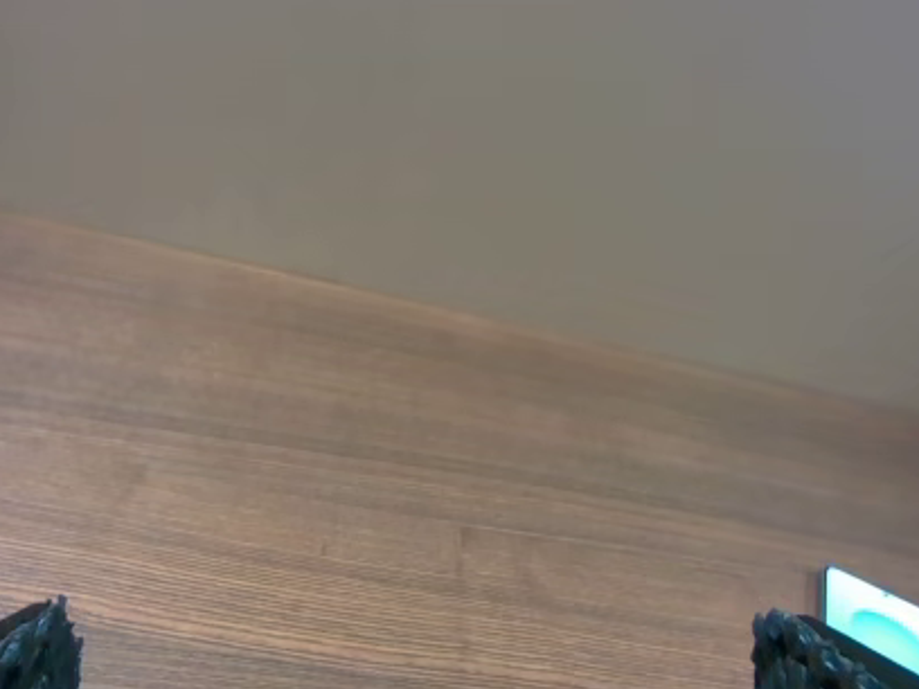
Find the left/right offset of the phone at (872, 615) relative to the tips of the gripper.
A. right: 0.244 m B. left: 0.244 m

A

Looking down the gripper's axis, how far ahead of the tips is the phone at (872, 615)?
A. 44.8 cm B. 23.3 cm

B

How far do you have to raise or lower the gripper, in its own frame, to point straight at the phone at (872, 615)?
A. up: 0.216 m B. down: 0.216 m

B

